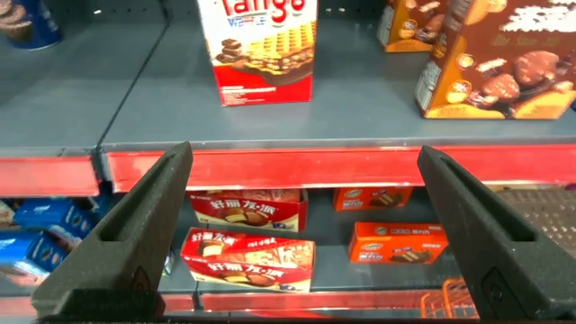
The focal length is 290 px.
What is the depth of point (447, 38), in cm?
25.1
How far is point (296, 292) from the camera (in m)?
0.57
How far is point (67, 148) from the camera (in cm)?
27.0
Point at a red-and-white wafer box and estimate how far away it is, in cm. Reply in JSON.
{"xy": [265, 49], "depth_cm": 27.2}
